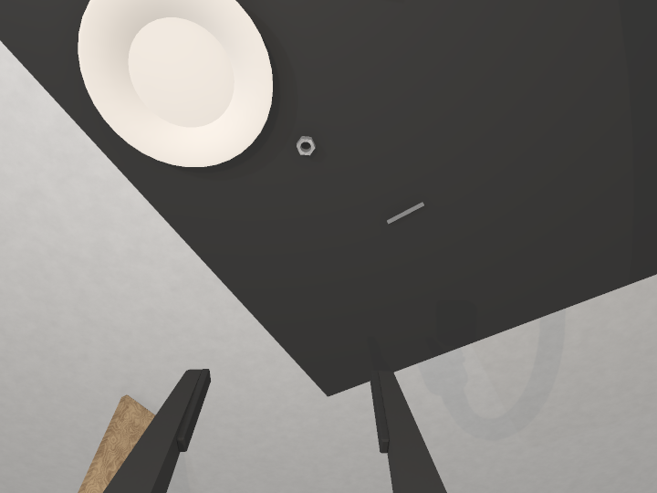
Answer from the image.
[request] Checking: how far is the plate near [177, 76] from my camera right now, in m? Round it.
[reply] Roughly 0.36 m from the viewpoint.
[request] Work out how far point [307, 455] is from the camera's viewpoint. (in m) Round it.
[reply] Estimated at 2.31 m.
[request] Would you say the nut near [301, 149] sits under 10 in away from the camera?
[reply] No
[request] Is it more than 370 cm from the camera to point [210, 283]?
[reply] No
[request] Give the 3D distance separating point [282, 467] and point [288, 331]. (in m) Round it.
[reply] Around 2.18 m, point to point.
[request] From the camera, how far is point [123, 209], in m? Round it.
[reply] About 1.41 m from the camera.
